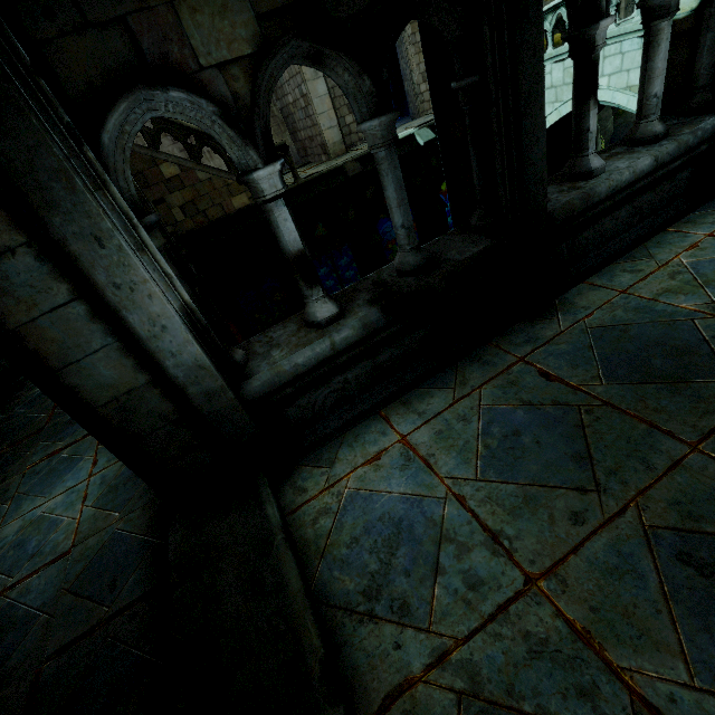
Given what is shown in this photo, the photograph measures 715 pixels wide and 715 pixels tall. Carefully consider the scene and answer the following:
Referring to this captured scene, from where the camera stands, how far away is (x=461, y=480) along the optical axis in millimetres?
2598

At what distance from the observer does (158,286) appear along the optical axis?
2207 millimetres

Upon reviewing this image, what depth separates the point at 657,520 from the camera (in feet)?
6.64

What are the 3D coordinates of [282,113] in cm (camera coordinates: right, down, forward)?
(-337, -1089, 1595)

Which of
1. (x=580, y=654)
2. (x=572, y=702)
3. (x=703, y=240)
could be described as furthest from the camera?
(x=703, y=240)

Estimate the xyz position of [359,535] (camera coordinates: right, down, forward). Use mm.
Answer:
(12, 1259, 2525)

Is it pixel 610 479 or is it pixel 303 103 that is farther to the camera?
pixel 303 103

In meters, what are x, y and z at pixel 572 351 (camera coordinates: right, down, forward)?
(1.94, -0.06, 3.23)

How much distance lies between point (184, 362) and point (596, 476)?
2.81m

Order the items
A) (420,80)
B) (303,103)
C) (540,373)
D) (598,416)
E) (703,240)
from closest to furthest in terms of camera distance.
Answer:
(598,416) < (540,373) < (703,240) < (303,103) < (420,80)

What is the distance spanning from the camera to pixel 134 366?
2365mm

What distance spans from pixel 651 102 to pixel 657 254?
1566mm

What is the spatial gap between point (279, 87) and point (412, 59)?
564 centimetres

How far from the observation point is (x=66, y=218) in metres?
1.85

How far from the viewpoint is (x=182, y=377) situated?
2.45 meters

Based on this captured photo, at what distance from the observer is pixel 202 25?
1.99 m

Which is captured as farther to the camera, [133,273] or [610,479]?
[610,479]

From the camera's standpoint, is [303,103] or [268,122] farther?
[303,103]

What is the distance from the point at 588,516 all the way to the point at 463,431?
1001 millimetres

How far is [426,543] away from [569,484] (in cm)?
101

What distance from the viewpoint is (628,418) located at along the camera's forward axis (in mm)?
2559

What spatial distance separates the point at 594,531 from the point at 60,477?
17.4ft

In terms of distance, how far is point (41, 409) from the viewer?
5867 millimetres
